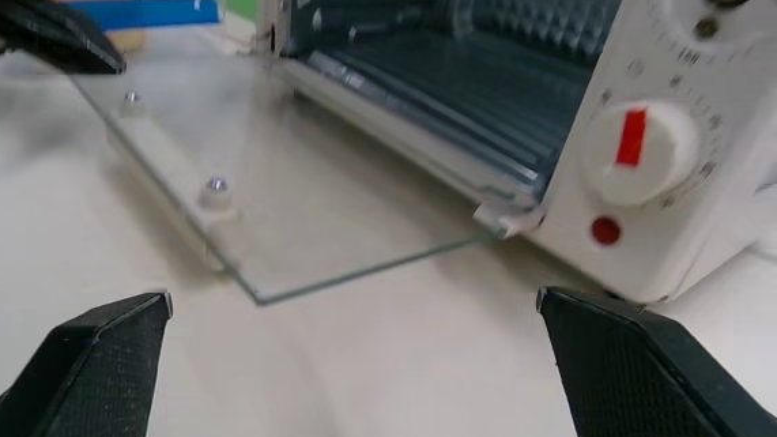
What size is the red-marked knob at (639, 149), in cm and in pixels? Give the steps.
True span ≈ 4.0 cm
Edge pixels: (639, 101), (639, 204)
Span in the image = 204 − 101 = 103 px
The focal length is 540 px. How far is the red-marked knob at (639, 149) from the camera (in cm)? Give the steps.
Depth = focal length × true span / span in the image = 540 × 4.0 / 103 = 21.0 cm
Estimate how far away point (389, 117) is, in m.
0.318
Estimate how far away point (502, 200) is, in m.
0.264
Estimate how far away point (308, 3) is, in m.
0.384
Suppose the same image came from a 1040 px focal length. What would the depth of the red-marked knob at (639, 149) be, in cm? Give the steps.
Depth = focal length × true span / span in the image = 1040 × 4.0 / 103 = 40.4 cm
